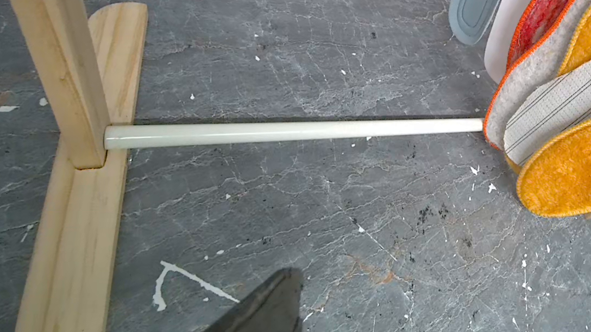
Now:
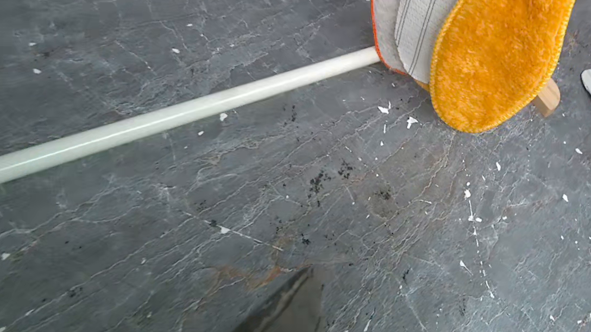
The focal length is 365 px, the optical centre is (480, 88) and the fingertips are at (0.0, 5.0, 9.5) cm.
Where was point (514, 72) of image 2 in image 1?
out of view
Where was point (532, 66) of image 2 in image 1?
out of view
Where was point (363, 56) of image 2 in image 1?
[471, 123]
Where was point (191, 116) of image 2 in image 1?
[352, 133]
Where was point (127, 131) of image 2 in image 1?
[312, 131]
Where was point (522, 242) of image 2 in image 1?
[558, 320]
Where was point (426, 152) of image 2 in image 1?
[499, 217]
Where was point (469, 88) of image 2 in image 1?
[555, 183]
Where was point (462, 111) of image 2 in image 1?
[539, 196]
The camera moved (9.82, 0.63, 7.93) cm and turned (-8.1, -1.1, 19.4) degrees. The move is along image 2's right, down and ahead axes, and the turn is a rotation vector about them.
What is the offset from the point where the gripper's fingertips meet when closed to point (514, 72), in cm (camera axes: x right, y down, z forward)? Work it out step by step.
Match in image 1: out of view, so can't triangulate
Depth by eye ≈ 24.1 cm
Right of the camera = (x − centre x) × depth / focal length = (514 − 480) × 24.1 / 365 = 2.2 cm
Down from the camera = (y − centre y) × depth / focal length = (72 − 88) × 24.1 / 365 = -1.1 cm
Offset = (right, down, depth) − fingertips = (2.2, -1.1, 24.1) − (0.0, 5.0, 9.5) = (2.2, -6.1, 14.6) cm
Between the fingers? no
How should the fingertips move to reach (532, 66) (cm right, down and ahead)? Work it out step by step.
Match in image 1: out of view, so can't triangulate
Depth by eye ≈ 23.2 cm
Right of the camera = (x − centre x) × depth / focal length = (532 − 480) × 23.2 / 365 = 3.3 cm
Down from the camera = (y − centre y) × depth / focal length = (66 − 88) × 23.2 / 365 = -1.4 cm
Offset = (right, down, depth) − fingertips = (3.3, -1.4, 23.2) − (0.0, 5.0, 9.5) = (3.3, -6.4, 13.7) cm
Between the fingers? no
